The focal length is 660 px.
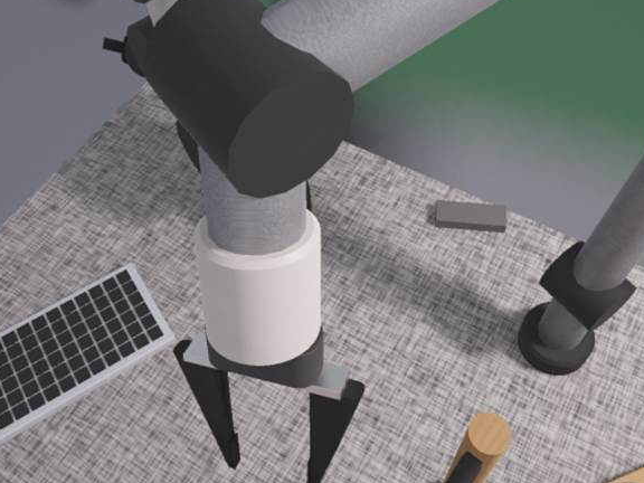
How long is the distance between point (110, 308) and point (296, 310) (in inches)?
22.28

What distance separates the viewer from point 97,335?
809 mm

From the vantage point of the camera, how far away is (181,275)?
34.19 inches

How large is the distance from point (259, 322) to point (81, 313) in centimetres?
58.0

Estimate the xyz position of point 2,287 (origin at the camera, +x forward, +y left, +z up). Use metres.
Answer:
(0.872, 0.418, -0.061)

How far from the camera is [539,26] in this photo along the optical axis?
6.771 feet

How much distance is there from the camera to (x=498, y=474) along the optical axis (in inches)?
28.20

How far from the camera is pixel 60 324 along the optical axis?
820 mm

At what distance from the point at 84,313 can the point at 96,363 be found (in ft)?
0.24

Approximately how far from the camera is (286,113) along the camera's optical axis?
25.4cm

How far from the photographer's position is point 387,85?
77.12 inches

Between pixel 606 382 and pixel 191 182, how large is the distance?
600mm

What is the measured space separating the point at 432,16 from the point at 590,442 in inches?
24.17

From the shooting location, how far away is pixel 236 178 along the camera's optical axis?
26.3 centimetres

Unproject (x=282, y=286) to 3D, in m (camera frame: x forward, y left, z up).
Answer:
(0.311, 0.019, -0.021)

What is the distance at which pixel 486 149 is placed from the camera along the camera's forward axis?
1812mm

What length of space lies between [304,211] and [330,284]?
1.774ft

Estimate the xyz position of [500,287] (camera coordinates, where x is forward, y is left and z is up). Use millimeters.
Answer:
(836, -225, -58)
